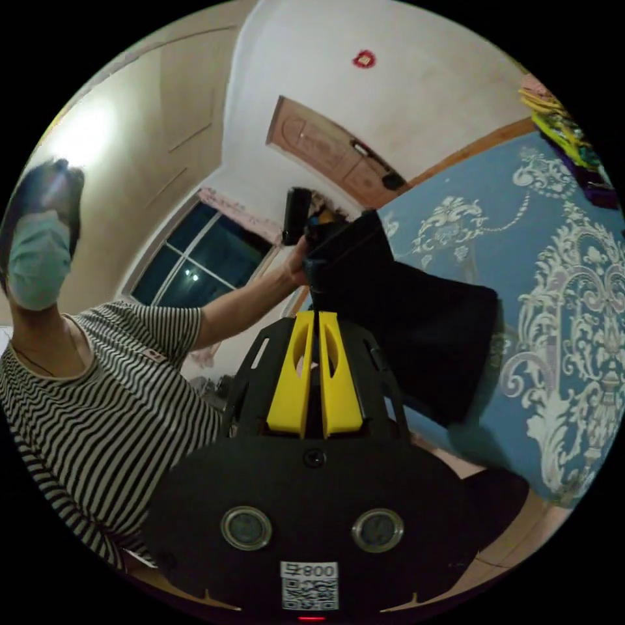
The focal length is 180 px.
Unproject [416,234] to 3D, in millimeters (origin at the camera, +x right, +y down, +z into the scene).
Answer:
(344, -295, 529)

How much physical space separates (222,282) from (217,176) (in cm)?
223.2

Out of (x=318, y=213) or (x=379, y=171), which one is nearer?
(x=379, y=171)

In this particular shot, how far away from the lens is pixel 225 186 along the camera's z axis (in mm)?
2839

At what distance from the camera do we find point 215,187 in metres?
2.77

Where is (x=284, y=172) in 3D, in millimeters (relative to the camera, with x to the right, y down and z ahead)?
(-511, -2508, 2487)

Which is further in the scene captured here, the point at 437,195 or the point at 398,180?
the point at 398,180

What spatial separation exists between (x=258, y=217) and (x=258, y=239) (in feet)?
1.43

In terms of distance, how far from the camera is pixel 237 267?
3274 mm

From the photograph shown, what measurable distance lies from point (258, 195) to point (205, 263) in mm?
1687

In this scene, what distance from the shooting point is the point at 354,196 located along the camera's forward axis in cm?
251.0

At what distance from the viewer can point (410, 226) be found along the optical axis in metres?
0.58

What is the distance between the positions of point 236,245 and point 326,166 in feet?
7.13

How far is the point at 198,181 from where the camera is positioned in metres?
2.63

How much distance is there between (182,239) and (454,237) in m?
4.15

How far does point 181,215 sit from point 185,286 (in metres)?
1.49

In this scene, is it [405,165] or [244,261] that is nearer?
[405,165]

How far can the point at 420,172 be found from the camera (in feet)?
5.04

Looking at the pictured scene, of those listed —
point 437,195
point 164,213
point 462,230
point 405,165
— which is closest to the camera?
point 462,230

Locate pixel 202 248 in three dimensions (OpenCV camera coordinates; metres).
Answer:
(-2.205, -1.418, 3.038)

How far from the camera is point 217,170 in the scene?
105.08 inches

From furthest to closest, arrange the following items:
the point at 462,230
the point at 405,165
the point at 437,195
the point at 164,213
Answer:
the point at 164,213
the point at 405,165
the point at 437,195
the point at 462,230

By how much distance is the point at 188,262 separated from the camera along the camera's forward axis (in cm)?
295.8
